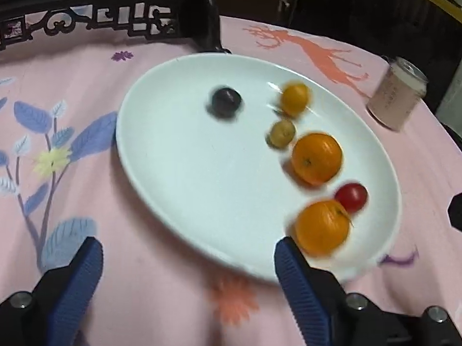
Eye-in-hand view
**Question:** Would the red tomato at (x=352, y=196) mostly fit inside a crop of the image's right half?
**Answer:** yes

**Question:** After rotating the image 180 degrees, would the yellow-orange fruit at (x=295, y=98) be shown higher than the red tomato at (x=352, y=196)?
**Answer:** no

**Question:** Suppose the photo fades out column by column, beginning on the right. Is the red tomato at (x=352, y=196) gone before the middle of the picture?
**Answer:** yes

